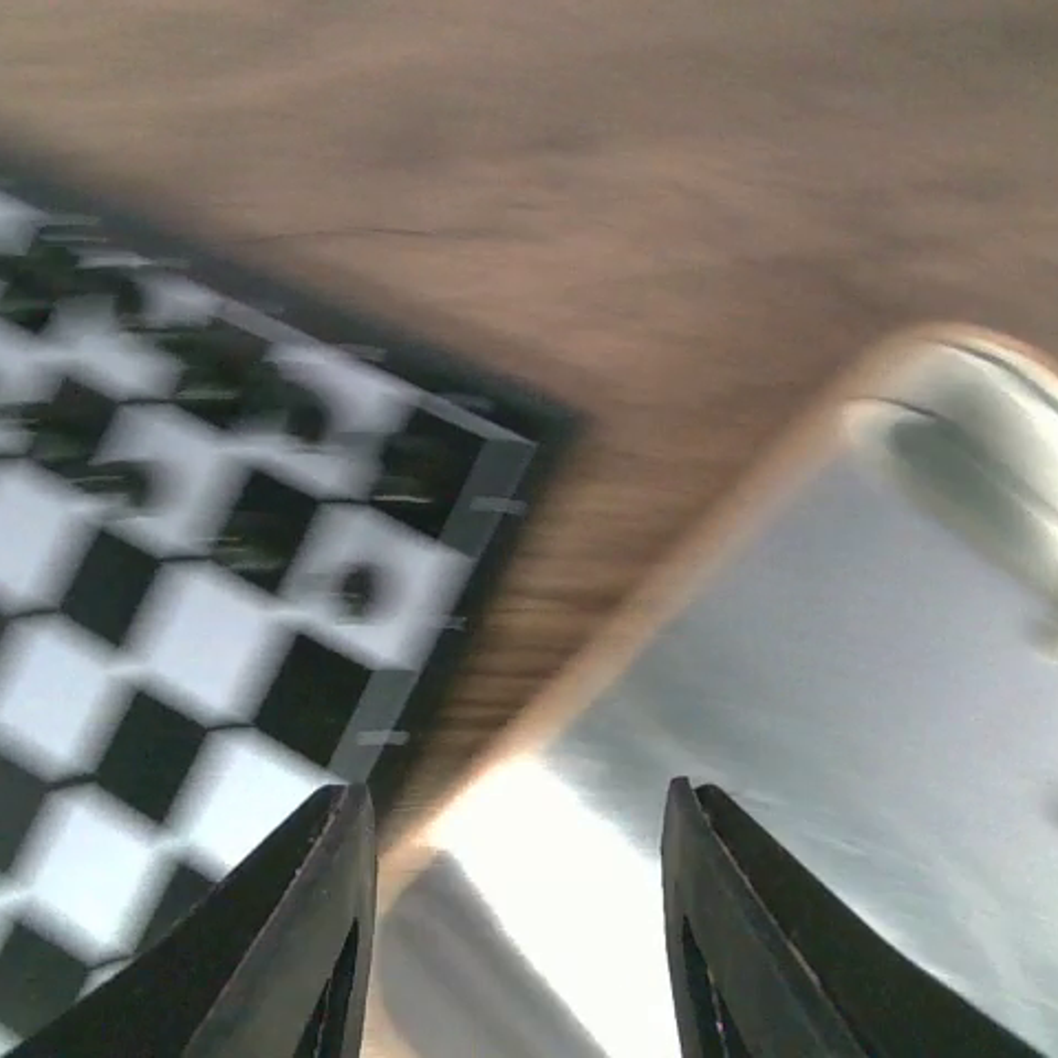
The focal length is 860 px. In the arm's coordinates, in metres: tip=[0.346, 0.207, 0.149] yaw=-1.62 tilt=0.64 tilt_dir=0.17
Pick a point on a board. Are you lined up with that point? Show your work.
Board: pixel (162, 527)
Where the gripper would land if lowered straight down: (595, 754)
Gap right in the picture ≈ -0.111 m
Gap up in the picture ≈ 0.058 m
Picture right, in the arm's axes = (cos(yaw), sin(yaw)) = (cos(-1.62), sin(-1.62)) = (-0.049, -0.999)
Picture up, in the arm's axes = (-sin(yaw), cos(yaw)) = (0.999, -0.049)
Move = gap right * picture right + gap up * picture up = -0.111 * (-0.049, -0.999) + 0.058 * (0.999, -0.049) = (0.063, 0.108) m
Goal = tip + move = (0.346, 0.207) + (0.063, 0.108) = (0.409, 0.315) m
Distance to move = sqrt(0.063^2 + 0.108^2) = 0.125 m
Lined up (within 0.02 m)? 0.125 >= 0.02, so no
